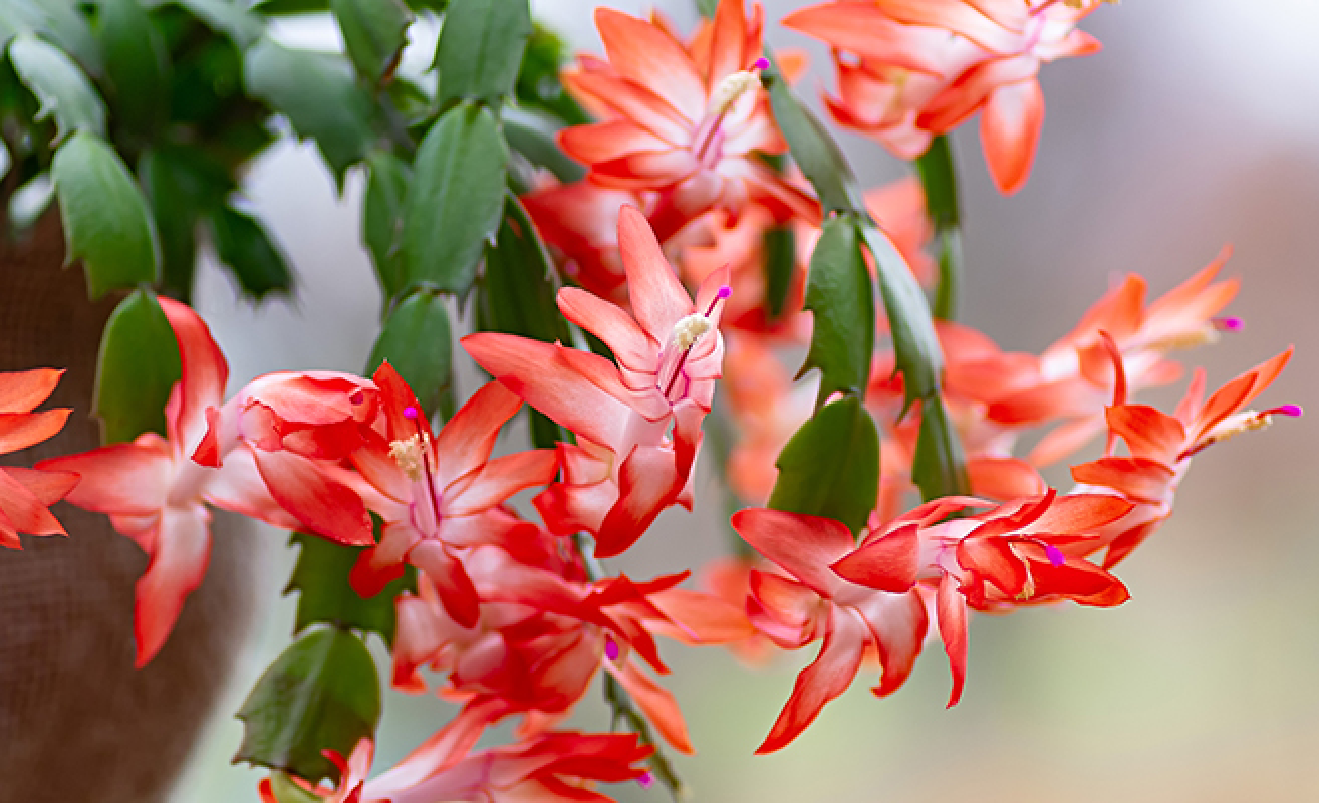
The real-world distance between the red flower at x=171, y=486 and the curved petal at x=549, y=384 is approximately eighty-nine millimetres.
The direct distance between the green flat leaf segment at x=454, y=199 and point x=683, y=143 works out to sixty millimetres.
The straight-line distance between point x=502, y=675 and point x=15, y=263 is one hundred eighty-one millimetres.
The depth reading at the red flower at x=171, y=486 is two hundred ninety-five millimetres.
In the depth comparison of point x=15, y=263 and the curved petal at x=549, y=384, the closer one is the curved petal at x=549, y=384.
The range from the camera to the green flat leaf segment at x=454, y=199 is three hundred five millimetres.
